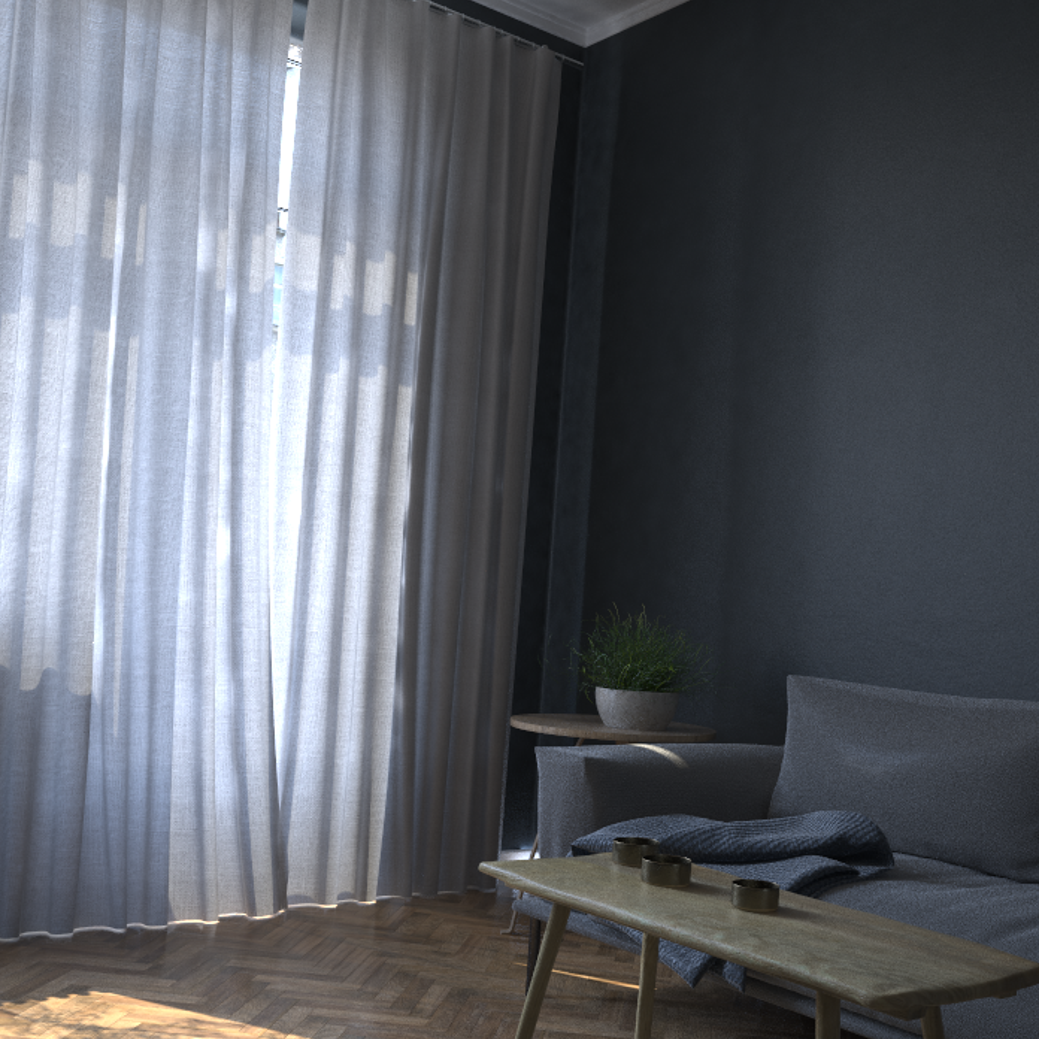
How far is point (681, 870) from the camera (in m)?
1.867
